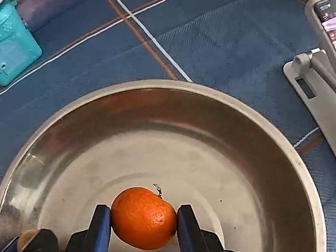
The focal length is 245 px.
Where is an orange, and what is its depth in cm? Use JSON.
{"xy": [143, 223], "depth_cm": 11.4}
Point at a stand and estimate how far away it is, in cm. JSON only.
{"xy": [326, 118], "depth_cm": 15.3}
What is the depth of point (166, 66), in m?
0.211
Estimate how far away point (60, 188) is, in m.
0.195
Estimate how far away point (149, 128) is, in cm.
18.2
